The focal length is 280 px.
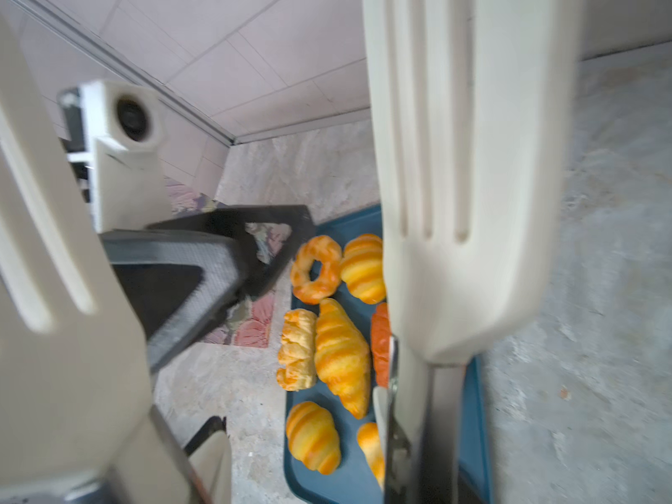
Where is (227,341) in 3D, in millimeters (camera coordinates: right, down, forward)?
(-177, 136, 432)

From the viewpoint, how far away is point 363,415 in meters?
0.347

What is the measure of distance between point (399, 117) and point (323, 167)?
0.492m

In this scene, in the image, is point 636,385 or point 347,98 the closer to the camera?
point 636,385

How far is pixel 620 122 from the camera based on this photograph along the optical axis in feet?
1.032

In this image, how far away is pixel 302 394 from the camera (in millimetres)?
422

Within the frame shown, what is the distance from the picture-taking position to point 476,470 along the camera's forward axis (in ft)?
0.926

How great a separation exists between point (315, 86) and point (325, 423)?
51.7 cm

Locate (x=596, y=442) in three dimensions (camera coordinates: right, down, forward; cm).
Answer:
(21.5, 14.9, 25.3)

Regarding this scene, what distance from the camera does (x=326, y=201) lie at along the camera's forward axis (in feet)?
1.674

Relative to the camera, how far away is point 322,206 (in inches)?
20.15

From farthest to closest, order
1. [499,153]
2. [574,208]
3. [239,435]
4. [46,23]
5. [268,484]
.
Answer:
[46,23], [239,435], [268,484], [574,208], [499,153]

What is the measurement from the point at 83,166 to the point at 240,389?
0.461m

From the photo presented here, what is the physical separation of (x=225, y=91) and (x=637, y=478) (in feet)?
2.589

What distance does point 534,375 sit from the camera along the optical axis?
0.942 feet

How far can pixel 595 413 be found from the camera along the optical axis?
0.259 m

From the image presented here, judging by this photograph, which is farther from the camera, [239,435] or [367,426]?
[239,435]
